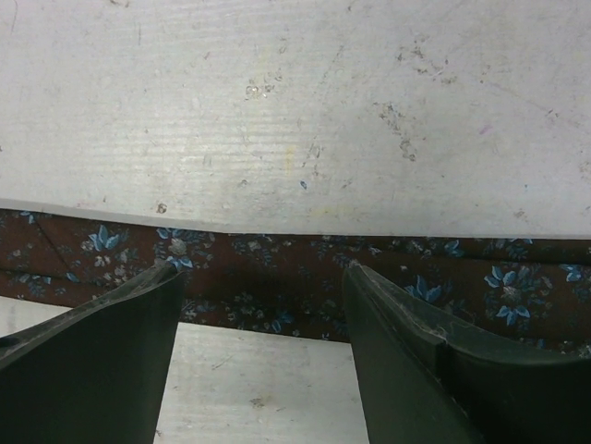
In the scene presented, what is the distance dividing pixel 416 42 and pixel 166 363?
173 millimetres

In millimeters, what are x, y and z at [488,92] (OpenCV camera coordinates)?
(88, -59, 188)

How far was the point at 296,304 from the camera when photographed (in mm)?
193

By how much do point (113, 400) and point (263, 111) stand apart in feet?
0.472

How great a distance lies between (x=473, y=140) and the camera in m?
0.189

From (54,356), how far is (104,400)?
23mm

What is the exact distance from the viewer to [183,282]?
157mm

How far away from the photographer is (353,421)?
0.198 metres

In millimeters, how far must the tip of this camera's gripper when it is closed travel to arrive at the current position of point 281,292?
46

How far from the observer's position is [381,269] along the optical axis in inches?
7.35

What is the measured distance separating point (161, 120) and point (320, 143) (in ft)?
0.261

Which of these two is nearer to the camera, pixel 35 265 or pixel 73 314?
pixel 73 314

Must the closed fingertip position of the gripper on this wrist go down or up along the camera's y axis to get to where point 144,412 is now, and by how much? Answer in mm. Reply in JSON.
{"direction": "down", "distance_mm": 33}

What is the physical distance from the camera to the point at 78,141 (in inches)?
7.73

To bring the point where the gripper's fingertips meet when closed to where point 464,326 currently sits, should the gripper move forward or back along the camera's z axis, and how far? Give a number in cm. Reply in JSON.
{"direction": "back", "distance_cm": 6.0}

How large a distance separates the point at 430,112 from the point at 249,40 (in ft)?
0.302

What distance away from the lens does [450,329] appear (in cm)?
8.6

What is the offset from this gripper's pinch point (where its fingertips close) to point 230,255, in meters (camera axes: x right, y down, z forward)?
(-0.019, -0.002, 0.043)

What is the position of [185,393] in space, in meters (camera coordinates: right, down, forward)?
(-0.056, 0.088, 0.201)

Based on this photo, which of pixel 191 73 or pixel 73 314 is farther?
pixel 191 73

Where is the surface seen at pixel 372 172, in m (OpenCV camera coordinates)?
(0.036, -0.023, 0.192)

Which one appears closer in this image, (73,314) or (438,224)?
(73,314)

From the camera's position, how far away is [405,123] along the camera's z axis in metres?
0.190

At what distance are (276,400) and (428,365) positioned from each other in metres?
0.143

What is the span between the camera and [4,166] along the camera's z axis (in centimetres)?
19.9
